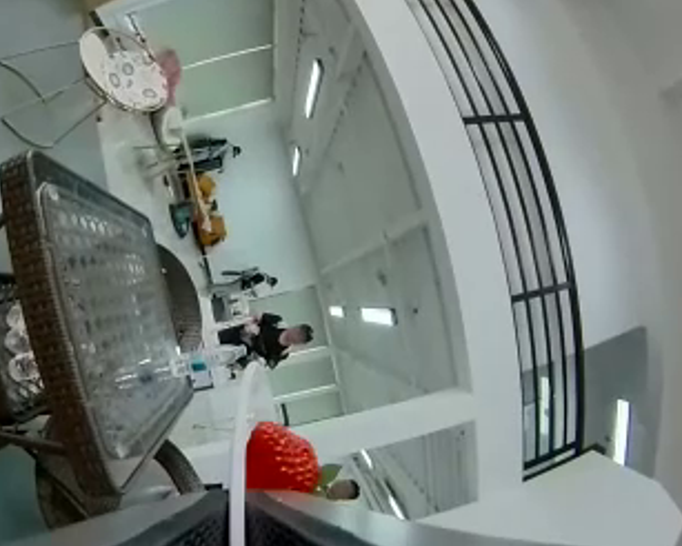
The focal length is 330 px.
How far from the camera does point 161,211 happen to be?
4317 millimetres

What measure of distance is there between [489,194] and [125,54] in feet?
9.056

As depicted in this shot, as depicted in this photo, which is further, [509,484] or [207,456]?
[509,484]

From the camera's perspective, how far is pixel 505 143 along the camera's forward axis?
9.570 feet

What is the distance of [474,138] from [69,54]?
10.681ft

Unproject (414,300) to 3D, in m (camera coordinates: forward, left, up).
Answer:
(3.790, -0.803, -0.291)

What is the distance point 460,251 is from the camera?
8.403ft

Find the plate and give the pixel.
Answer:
(234, 522)

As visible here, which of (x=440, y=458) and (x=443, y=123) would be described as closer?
(x=443, y=123)

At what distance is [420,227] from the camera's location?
316.2cm

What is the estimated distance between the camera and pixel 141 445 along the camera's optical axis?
0.502m

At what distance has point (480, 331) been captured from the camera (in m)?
2.549

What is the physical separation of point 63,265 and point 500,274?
8.990 feet

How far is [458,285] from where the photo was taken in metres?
2.541

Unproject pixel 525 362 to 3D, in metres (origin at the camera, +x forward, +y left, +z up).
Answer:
(2.835, -1.613, -0.708)

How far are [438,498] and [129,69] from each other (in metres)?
4.945

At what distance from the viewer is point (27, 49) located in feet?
4.090

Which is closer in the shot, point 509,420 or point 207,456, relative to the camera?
point 207,456
